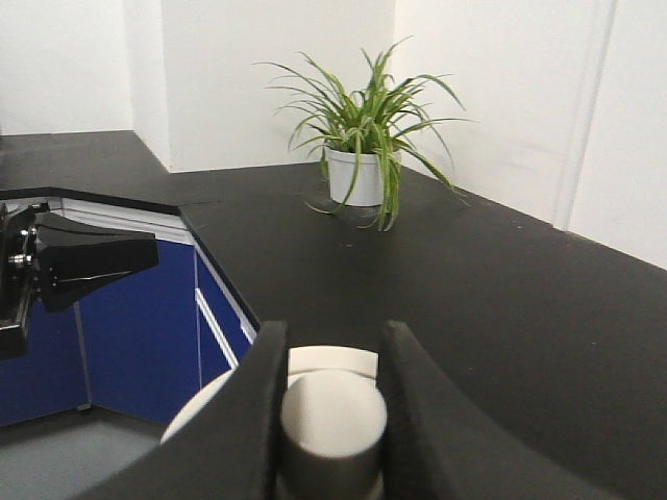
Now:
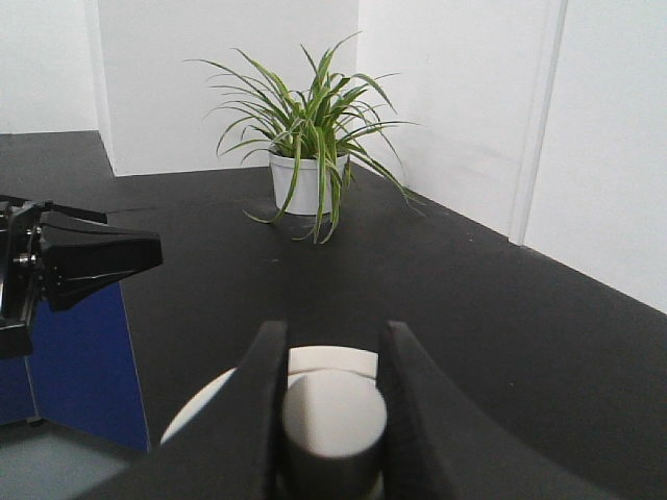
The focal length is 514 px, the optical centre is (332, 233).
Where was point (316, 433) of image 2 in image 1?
moved
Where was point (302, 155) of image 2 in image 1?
[362, 150]
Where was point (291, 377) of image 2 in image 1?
moved
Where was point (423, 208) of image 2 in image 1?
[466, 200]
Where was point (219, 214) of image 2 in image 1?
[282, 205]
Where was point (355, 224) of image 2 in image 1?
[411, 214]
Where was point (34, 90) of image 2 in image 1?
[73, 90]
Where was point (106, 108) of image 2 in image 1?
[163, 108]
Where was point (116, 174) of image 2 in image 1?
[170, 170]
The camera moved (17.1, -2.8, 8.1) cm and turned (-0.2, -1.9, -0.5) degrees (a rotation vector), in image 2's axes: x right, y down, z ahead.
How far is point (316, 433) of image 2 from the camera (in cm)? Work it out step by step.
Match in image 1: it moved, so can't triangulate
Depth by eye ≈ 9.0 cm
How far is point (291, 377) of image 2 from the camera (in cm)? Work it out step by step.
Match in image 1: it moved, so can't triangulate
Depth by eye ≈ 13.4 cm
